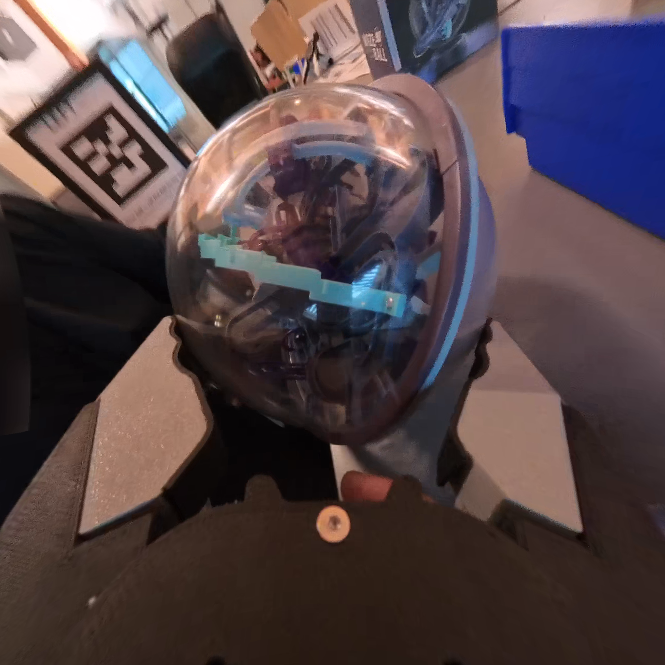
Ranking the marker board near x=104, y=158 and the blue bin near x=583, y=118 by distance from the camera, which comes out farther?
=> marker board
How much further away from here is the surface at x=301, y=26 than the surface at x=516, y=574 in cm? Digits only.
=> 118.8
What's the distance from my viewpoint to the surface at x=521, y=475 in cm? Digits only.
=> 6.2
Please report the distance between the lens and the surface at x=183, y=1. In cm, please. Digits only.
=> 446.1
